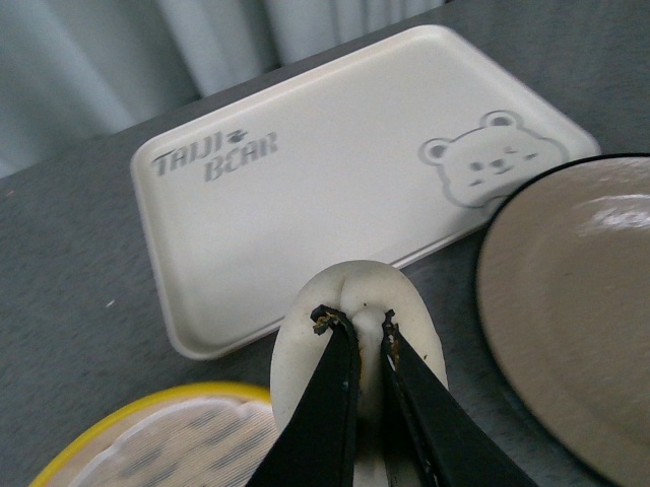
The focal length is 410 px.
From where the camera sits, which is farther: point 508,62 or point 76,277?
point 508,62

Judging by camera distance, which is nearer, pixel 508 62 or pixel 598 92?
pixel 598 92

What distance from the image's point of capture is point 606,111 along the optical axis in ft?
1.204

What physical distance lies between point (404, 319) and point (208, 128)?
406 mm

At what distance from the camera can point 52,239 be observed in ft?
1.292

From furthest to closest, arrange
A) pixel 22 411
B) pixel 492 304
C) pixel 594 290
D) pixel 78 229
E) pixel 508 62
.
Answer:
1. pixel 508 62
2. pixel 78 229
3. pixel 22 411
4. pixel 594 290
5. pixel 492 304

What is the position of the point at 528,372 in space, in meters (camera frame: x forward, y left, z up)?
(0.224, -0.113, -0.069)

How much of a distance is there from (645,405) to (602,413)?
0.97 inches

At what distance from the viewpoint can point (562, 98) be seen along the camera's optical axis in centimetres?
38.5

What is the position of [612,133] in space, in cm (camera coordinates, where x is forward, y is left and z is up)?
(35.2, -25.3, 10.2)

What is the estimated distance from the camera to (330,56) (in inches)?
19.21

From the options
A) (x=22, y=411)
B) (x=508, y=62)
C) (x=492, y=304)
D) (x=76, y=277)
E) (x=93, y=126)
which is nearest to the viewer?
(x=492, y=304)

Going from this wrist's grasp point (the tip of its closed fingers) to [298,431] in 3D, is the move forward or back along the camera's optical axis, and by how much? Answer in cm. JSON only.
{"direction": "back", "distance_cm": 3.8}

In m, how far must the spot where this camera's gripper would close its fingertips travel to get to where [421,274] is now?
0.212

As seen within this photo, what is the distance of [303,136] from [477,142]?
17.0 cm

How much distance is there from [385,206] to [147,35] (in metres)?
0.317

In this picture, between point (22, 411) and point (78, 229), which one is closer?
point (22, 411)

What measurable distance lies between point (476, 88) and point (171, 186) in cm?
32.7

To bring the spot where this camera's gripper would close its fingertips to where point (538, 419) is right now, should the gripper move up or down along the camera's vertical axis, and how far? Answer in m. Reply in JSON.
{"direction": "down", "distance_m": 0.069}

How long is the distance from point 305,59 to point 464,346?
0.388 m

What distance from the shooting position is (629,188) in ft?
0.903

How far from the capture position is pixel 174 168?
420mm

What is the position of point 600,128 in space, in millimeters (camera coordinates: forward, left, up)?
(357, -246, 108)

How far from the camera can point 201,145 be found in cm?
43.3

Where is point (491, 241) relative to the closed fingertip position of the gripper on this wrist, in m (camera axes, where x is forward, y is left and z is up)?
(0.158, -0.097, 0.023)

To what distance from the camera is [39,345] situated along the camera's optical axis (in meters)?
0.326

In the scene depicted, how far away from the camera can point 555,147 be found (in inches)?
13.85
